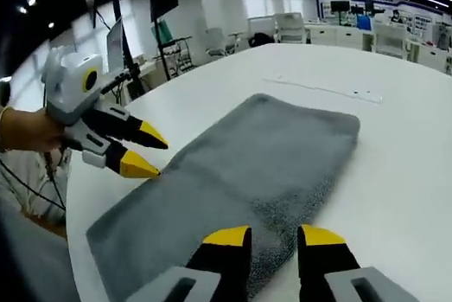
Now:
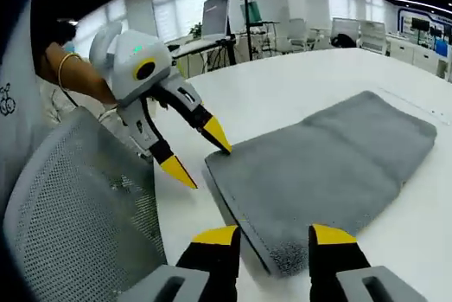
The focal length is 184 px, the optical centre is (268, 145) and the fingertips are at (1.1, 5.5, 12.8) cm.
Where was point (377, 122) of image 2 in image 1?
[272, 131]
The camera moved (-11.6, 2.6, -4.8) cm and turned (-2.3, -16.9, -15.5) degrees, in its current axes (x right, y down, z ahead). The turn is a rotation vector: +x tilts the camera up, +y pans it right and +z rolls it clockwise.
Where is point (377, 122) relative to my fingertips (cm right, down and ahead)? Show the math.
Match in image 1: (272, 131)
Lens distortion: too large to triangulate
Estimated depth ≈ 28.2 cm
Right of the camera ≈ 19.3 cm
Down from the camera ≈ -4.2 cm
Offset = (right, down, depth) - fingertips = (19.3, -4.2, 28.2) - (1.1, 5.5, 12.8) = (18.2, -9.7, 15.4) cm
Between the fingers? no
